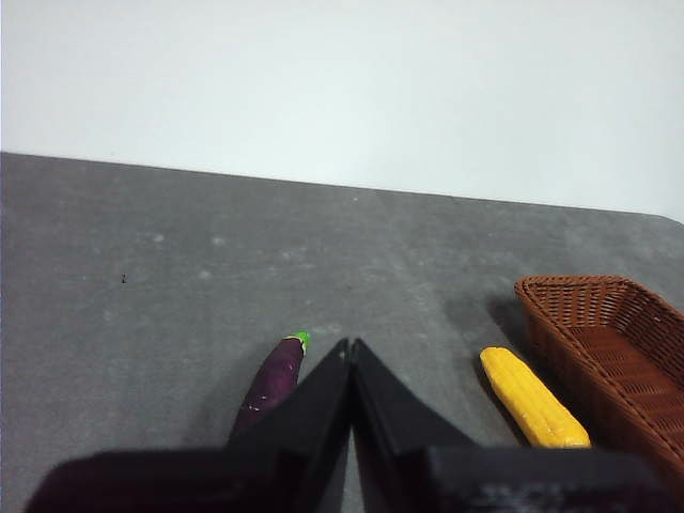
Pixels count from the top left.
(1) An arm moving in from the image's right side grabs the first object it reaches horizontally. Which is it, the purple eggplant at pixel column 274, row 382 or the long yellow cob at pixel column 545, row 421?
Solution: the long yellow cob
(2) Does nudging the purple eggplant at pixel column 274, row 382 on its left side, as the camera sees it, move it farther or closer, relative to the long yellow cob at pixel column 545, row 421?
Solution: closer
